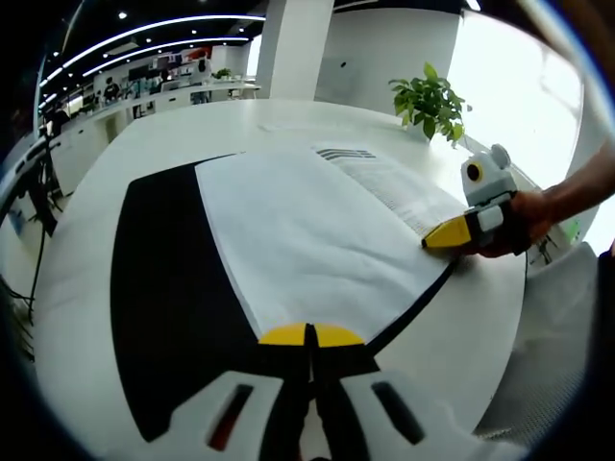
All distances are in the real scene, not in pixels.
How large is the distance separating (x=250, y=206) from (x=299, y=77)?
9.624 ft

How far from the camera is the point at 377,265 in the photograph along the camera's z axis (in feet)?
0.540

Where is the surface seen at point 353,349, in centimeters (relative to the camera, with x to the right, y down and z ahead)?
(1.9, 5.1, 7.5)

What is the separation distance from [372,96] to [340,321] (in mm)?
3095

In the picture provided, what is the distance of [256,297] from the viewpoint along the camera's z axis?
0.131m

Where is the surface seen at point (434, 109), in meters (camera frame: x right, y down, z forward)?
(0.520, -0.507, 0.612)

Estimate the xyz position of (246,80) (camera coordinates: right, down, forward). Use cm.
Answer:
(-161.1, -381.6, 390.7)

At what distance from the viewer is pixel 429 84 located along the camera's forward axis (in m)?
0.595

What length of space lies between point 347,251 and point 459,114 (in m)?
0.946

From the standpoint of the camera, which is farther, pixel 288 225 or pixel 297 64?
pixel 297 64

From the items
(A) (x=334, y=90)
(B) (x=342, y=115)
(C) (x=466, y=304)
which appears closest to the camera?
(C) (x=466, y=304)

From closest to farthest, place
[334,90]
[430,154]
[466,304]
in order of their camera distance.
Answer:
[466,304] < [430,154] < [334,90]

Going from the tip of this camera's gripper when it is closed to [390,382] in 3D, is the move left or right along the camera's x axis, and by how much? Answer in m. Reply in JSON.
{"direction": "right", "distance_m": 0.023}

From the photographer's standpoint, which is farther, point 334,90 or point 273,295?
point 334,90

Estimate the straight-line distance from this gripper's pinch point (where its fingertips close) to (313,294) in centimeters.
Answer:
2.7

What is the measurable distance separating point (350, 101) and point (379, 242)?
3247 millimetres

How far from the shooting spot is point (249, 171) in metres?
0.253

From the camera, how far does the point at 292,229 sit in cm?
18.4

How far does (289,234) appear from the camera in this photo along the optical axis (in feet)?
0.587

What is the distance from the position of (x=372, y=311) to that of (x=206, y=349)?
11.6 cm

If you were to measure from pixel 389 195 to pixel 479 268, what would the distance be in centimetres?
16.1

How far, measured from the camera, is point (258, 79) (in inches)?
90.83

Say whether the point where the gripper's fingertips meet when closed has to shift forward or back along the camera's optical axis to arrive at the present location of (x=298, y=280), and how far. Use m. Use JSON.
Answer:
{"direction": "forward", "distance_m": 0.030}

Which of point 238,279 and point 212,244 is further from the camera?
point 212,244

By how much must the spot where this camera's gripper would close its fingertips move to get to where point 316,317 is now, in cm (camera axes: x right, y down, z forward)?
(0.1, -0.1, 1.1)

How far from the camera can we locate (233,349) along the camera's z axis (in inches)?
4.04

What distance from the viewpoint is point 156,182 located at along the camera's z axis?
0.213 m
